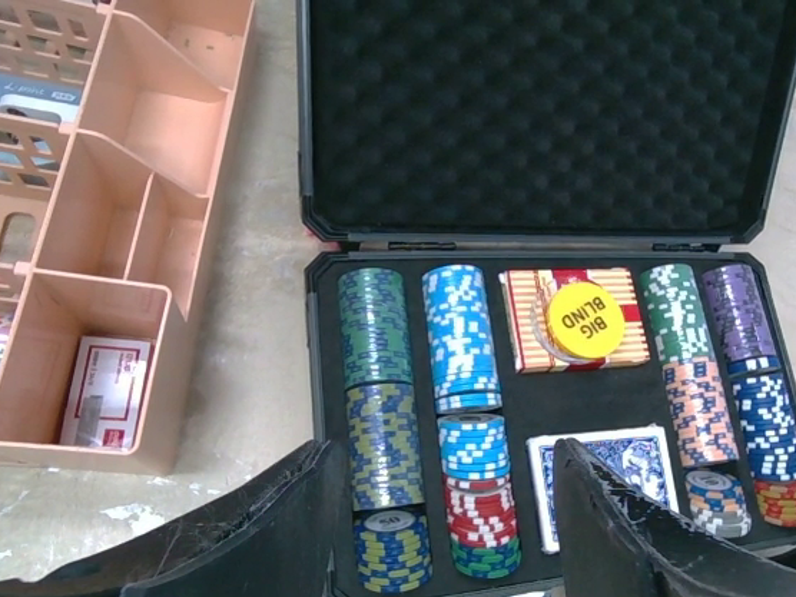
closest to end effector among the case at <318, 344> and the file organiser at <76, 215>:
the case
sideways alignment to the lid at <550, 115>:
56 mm right
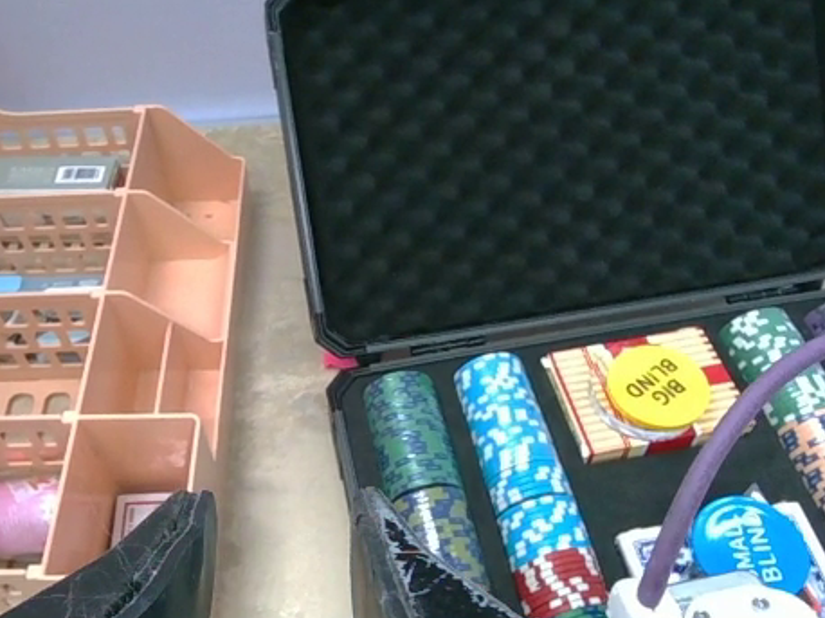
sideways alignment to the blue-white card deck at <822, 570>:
237 mm right
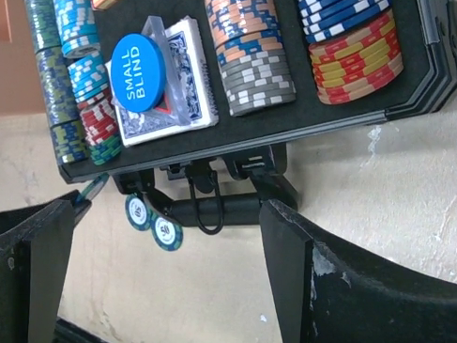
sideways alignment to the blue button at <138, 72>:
19 mm left
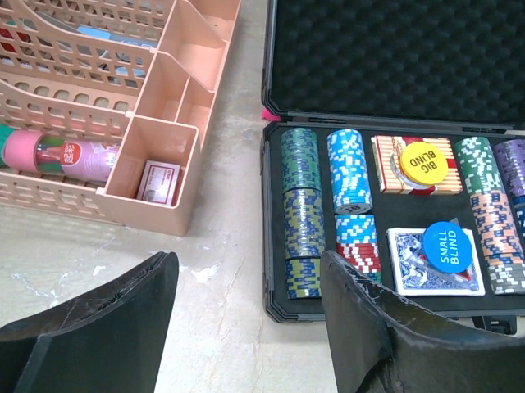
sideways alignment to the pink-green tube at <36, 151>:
219 mm left
